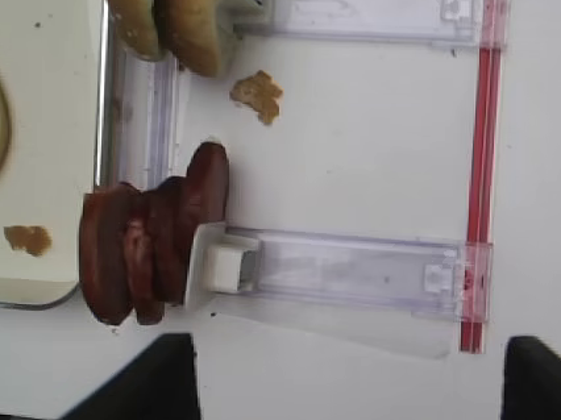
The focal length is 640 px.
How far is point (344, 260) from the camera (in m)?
0.319
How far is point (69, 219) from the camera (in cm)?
33.3
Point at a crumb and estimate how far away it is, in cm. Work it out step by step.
Position in the image: (258, 92)
Opposite edges: (240, 80), (278, 107)
Size in the image = √((278 - 240)² + (107 - 80)²) = 47 px
Real size ≈ 2.3 cm
Depth = focal length × real size / size in the image = 640 × 2.3 / 47 = 31.3 cm
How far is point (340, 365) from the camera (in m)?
0.320
